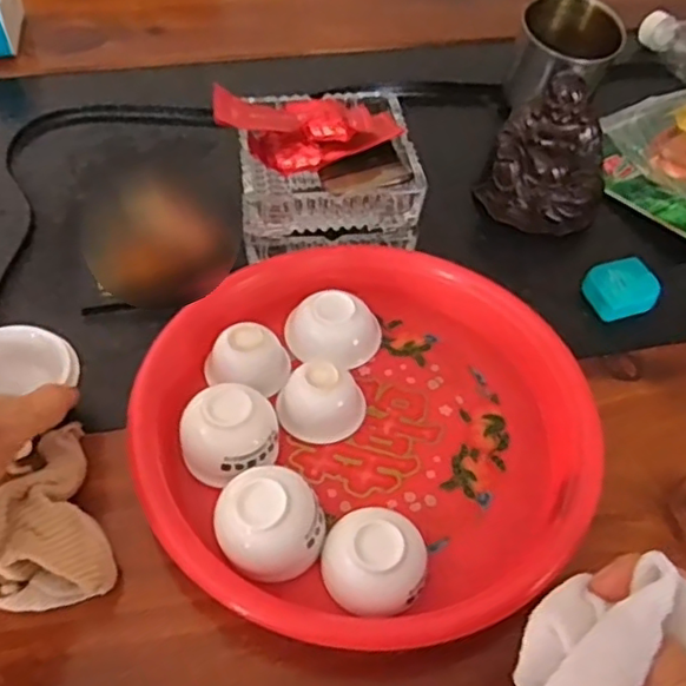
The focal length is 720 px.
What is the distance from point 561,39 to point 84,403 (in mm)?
505

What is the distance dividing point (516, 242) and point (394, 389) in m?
0.177

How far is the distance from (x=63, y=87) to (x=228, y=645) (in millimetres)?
513

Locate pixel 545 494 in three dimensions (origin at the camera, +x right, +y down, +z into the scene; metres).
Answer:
(0.109, 0.081, 0.388)

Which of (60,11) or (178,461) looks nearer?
(178,461)

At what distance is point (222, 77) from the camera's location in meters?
0.672

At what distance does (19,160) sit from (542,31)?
46.2 cm

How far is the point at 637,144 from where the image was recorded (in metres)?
0.589

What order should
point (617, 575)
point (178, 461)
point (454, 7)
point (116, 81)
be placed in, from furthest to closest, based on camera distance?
point (454, 7) > point (116, 81) > point (178, 461) > point (617, 575)

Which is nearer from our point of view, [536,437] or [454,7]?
[536,437]

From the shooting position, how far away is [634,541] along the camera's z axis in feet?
1.289

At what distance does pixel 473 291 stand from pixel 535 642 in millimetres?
243

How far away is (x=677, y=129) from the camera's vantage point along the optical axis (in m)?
0.622

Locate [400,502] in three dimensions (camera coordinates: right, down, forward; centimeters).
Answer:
(3.1, 8.7, 39.5)

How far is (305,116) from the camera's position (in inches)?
20.36

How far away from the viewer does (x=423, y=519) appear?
0.390 m

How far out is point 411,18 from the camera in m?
0.757

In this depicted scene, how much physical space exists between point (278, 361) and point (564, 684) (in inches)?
9.60

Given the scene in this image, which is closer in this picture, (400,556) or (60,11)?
(400,556)

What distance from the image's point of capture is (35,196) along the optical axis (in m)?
0.556

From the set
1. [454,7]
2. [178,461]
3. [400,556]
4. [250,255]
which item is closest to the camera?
[400,556]

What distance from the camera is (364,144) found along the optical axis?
50.8 centimetres

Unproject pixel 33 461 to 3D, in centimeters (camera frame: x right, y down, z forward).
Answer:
(-16.3, 6.3, 38.1)
